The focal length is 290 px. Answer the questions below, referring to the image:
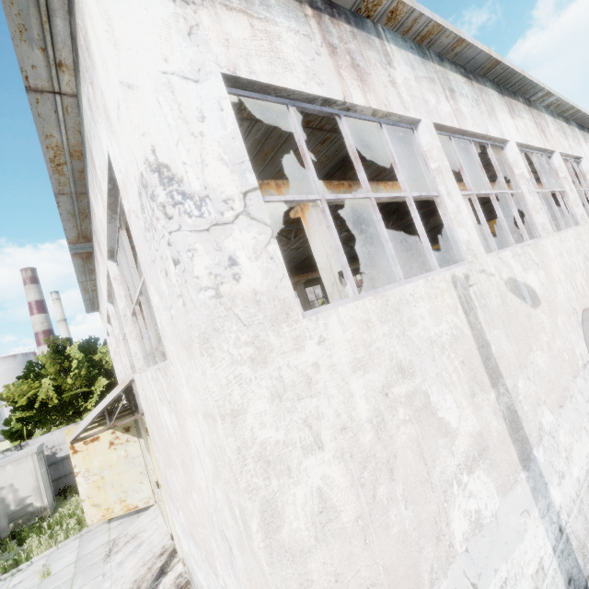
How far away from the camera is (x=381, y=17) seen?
16.8ft

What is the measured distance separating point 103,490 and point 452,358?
14.2 metres

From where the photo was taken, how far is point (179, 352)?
108 inches

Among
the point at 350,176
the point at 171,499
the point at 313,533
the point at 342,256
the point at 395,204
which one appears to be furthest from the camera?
the point at 395,204

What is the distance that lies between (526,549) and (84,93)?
8226 millimetres

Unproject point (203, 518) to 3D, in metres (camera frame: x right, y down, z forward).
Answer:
(-1.11, 2.75, 3.61)

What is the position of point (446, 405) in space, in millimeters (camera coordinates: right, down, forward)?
(1825, 1329, 3529)

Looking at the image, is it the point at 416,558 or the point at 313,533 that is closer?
the point at 313,533

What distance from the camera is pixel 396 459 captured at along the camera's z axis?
2.91 m

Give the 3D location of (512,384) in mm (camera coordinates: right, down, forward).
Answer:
(3294, 1358, 4457)

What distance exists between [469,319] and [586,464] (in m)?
3.66

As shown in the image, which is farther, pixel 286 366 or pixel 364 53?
pixel 364 53

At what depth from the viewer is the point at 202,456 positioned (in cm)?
293

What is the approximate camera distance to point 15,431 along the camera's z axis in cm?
2291

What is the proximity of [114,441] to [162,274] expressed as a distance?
12.5 meters

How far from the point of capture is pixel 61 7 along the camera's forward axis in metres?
3.62

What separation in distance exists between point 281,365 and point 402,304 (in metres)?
1.85

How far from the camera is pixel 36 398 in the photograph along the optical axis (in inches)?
779

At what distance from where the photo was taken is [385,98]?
465cm

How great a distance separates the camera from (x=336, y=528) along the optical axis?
2402 mm

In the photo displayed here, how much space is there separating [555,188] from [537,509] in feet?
31.5

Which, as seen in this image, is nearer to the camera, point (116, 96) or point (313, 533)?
point (313, 533)

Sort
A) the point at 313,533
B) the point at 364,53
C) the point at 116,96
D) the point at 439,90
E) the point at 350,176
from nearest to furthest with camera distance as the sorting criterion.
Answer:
the point at 313,533
the point at 116,96
the point at 364,53
the point at 439,90
the point at 350,176
